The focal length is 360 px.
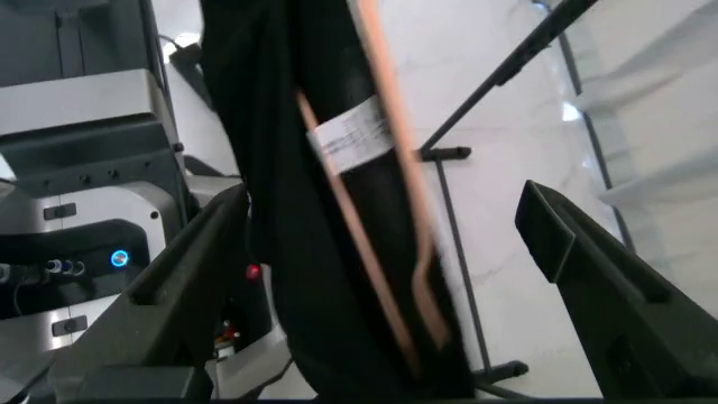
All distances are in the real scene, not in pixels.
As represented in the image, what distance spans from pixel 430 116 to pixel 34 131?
3.751 feet

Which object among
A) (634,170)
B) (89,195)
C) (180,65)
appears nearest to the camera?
(89,195)

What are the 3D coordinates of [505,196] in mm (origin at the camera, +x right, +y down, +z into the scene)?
(528, -19, 1297)

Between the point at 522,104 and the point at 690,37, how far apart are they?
1.676ft

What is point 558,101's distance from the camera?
148.0 cm

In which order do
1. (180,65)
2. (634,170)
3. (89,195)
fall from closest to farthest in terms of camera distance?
(89,195) < (180,65) < (634,170)

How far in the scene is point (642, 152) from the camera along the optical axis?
130.8cm

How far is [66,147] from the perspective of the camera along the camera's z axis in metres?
0.361

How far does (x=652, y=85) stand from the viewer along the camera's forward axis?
125.3 cm

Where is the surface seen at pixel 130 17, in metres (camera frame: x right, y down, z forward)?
(-0.246, -0.201, 0.392)

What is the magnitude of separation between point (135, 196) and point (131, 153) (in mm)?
58

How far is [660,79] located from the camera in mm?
1223

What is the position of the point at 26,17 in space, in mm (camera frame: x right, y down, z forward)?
(-348, -194, 379)

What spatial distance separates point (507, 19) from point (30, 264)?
1.729 metres

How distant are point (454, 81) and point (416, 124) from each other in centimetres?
25.8

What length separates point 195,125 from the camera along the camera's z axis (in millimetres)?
1072

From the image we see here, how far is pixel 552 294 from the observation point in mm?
1236

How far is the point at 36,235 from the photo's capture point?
33.4cm

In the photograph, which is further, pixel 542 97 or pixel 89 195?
pixel 542 97

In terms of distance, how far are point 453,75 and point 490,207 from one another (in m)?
0.518

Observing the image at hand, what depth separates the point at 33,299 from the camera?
1.071 feet

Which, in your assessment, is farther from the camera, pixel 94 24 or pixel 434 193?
pixel 434 193

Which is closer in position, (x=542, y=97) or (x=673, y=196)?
(x=673, y=196)
